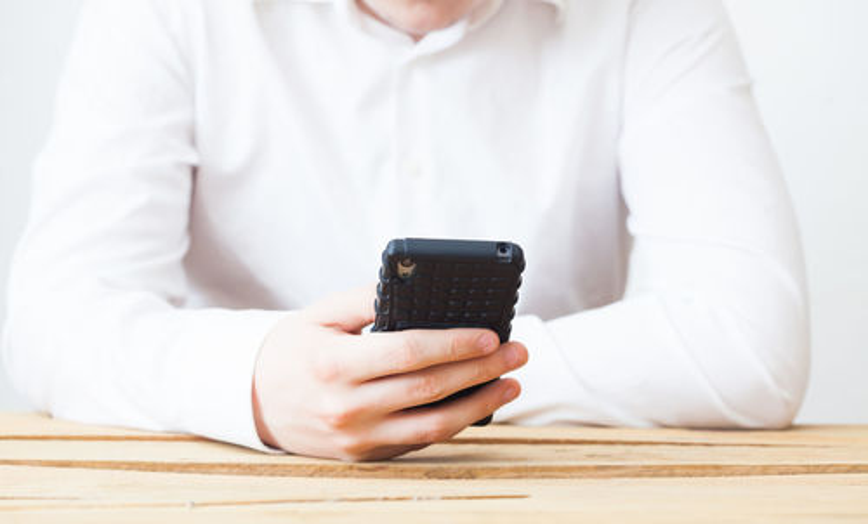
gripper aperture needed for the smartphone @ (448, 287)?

roughly 65 mm

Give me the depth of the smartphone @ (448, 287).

roughly 761 mm

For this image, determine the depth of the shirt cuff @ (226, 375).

roughly 900 mm

